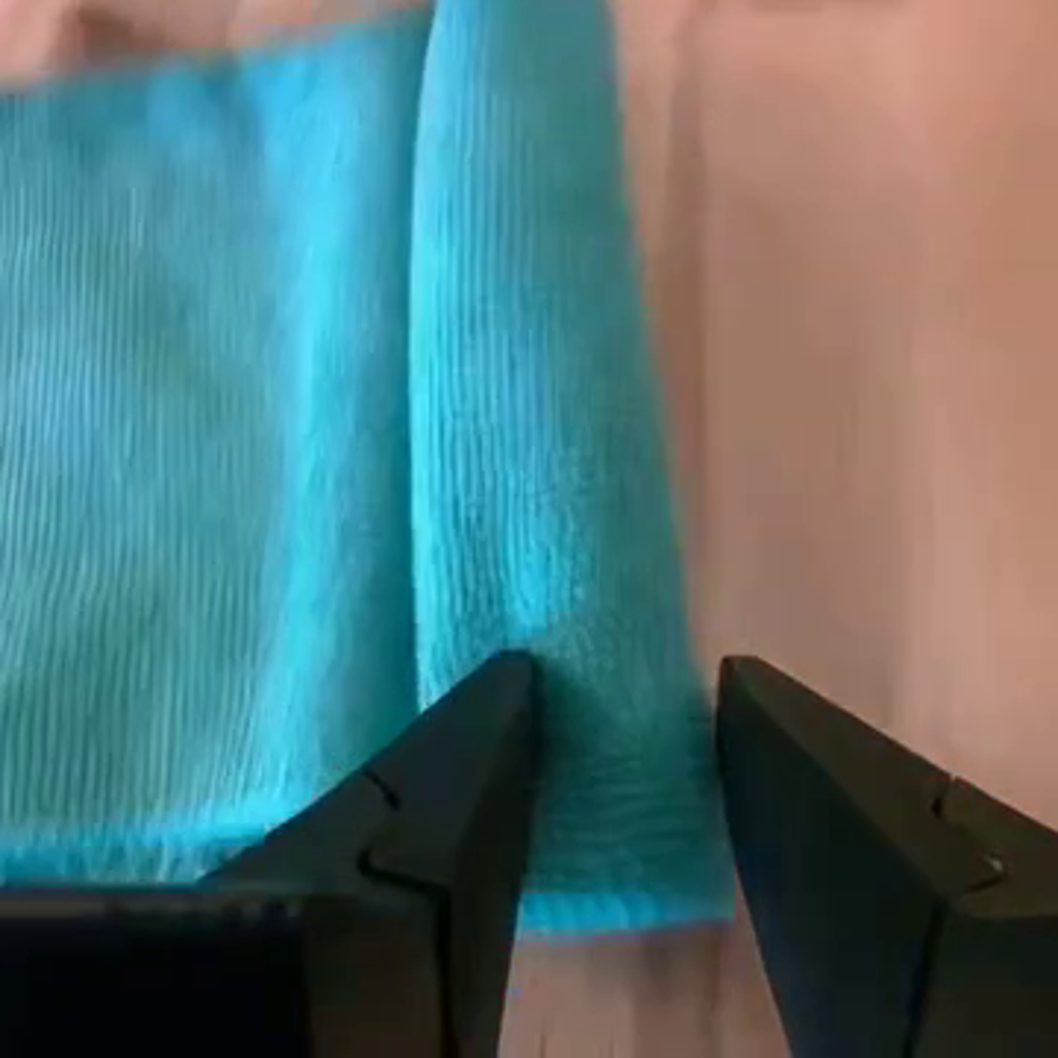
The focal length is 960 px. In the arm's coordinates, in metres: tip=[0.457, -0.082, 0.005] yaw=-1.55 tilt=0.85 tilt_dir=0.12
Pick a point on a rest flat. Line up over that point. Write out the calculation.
Rest flat: at (51, 501)
Spot straight below the gripper: (642, 704)
Offset right in the image ≈ -0.087 m
Offset up in the image ≈ 0.037 m
Image right, in the arm's axes = (cos(yaw), sin(yaw)) = (cos(-1.55), sin(-1.55)) = (0.021, -1.000)
Image up, in the arm's axes = (-sin(yaw), cos(yaw)) = (1.000, 0.021)
Move = offset right × image right + offset up × image up = -0.087 × (0.021, -1.000) + 0.037 × (1.000, 0.021) = (0.035, 0.088) m
Target = tip + move = (0.457, -0.082) + (0.035, 0.088) = (0.492, 0.006) m
Length of the move = √(0.035² + 0.088²) = 0.095 m
Lined up already (within 0.02 m)? 0.095 ≥ 0.02, so no
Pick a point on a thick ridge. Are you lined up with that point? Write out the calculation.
Thick ridge: at (533, 386)
Spot straight below the gripper: (642, 704)
Offset right in the image ≈ -0.011 m
Offset up in the image ≈ 0.036 m
Image right, in the arm's axes = (cos(yaw), sin(yaw)) = (cos(-1.55), sin(-1.55)) = (0.021, -1.000)
Image up, in the arm's axes = (-sin(yaw), cos(yaw)) = (1.000, 0.021)
Move = offset right × image right + offset up × image up = -0.011 × (0.021, -1.000) + 0.036 × (1.000, 0.021) = (0.036, 0.012) m
Target = tip + move = (0.457, -0.082) + (0.036, 0.012) = (0.493, -0.070) m
Length of the move = √(0.036² + 0.012²) = 0.038 m
Lined up (within 0.02 m)? 0.038 ≥ 0.02, so no
